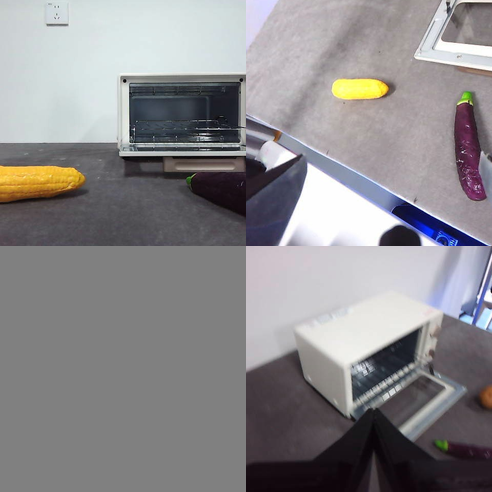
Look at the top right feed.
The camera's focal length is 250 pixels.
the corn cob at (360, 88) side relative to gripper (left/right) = Left
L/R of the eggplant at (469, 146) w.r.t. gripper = Right
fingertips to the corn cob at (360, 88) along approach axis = 14.5 inches
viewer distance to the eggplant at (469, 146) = 13.9 inches
